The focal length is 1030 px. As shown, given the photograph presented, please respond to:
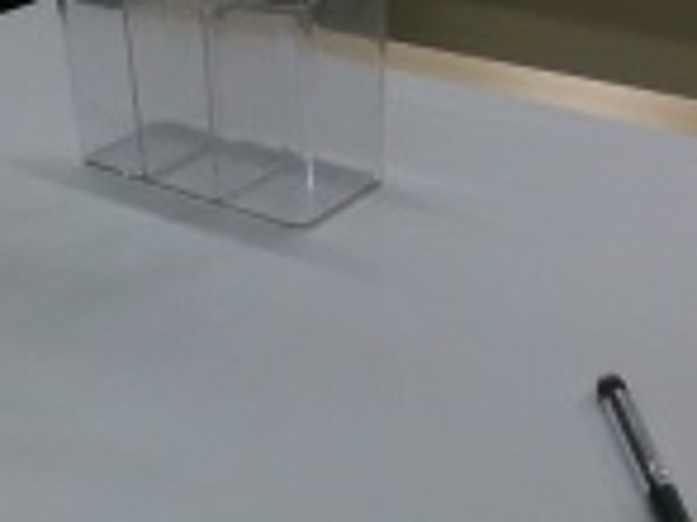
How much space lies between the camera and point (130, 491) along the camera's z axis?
0.872 feet

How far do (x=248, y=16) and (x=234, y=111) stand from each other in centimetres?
3.7

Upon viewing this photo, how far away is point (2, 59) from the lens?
59.5cm

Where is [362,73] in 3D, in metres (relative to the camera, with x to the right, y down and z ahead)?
(0.004, -0.070, 0.400)

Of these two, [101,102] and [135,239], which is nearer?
[135,239]

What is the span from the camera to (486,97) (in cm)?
52.1

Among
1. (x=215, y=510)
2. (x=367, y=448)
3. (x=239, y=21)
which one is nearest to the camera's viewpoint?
(x=215, y=510)

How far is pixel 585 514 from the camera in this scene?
0.259 metres

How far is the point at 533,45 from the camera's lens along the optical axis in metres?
1.688

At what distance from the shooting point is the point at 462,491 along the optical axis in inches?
10.48

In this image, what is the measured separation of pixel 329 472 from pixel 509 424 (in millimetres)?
54

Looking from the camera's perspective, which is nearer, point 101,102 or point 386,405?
point 386,405

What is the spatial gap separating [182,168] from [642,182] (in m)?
0.184

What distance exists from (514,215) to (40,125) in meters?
0.239

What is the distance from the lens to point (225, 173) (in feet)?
1.333

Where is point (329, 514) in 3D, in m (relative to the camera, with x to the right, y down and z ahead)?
(-0.005, 0.065, 0.258)

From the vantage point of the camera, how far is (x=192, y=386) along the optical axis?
30.7cm

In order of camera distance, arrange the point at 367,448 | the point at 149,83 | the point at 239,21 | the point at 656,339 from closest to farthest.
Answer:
1. the point at 367,448
2. the point at 656,339
3. the point at 239,21
4. the point at 149,83

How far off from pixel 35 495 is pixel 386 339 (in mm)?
123

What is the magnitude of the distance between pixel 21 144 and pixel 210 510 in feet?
0.908

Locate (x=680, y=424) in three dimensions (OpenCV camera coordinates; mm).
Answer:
(91, 46, 292)

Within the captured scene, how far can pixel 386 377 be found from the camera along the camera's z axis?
1.024 ft
